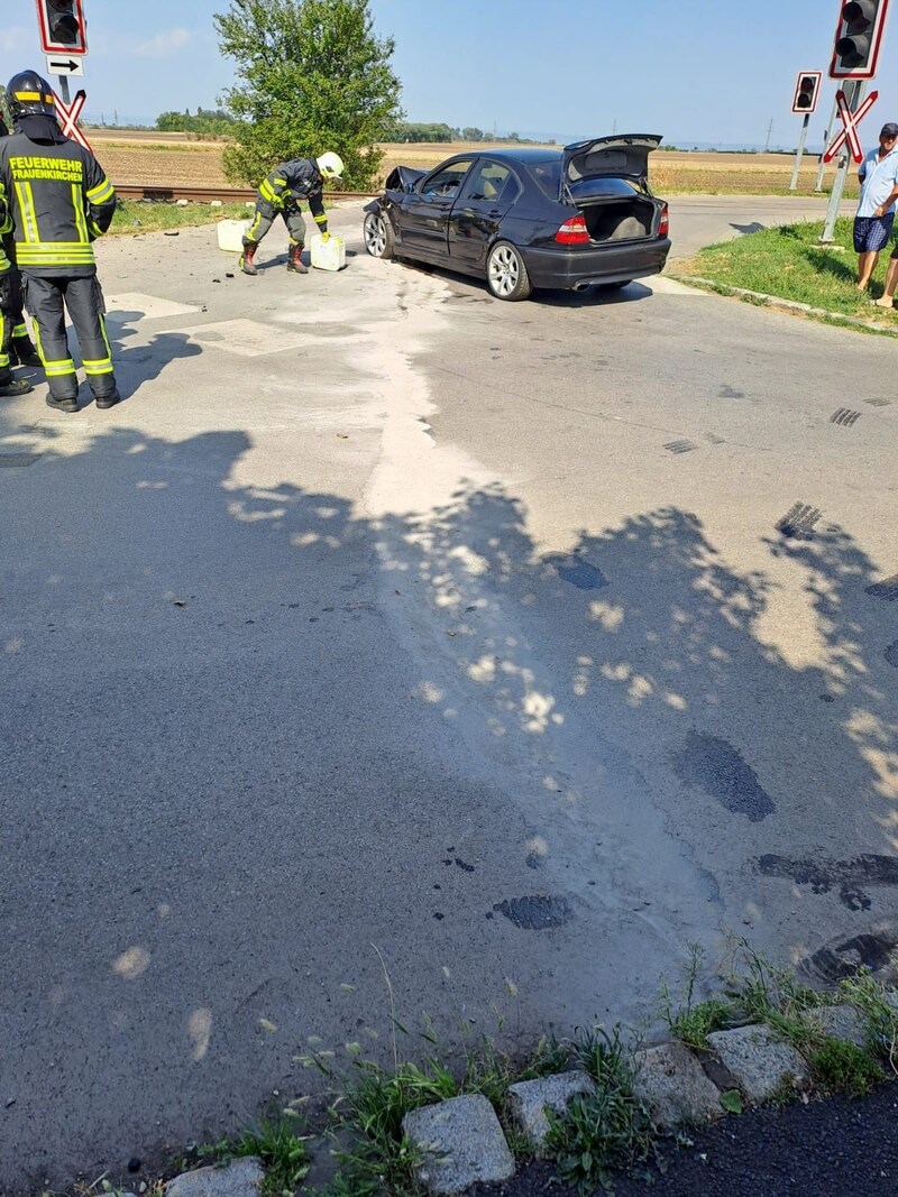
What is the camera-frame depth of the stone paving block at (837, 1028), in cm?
241.0
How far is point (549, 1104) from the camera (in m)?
2.189
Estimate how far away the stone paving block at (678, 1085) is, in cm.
224.4
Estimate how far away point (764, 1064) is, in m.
2.322
